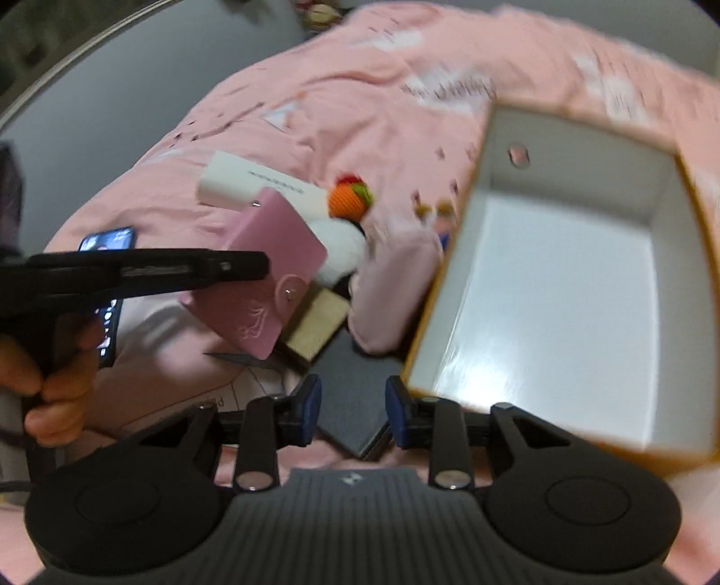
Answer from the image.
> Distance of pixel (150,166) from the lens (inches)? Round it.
About 13 inches
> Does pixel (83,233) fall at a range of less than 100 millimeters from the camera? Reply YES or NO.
NO
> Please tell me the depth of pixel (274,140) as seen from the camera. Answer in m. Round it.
About 0.39 meters
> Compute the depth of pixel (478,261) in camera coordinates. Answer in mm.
About 317 millimeters
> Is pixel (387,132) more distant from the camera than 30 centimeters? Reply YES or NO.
YES
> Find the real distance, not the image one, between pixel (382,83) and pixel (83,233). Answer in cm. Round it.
About 51 centimeters
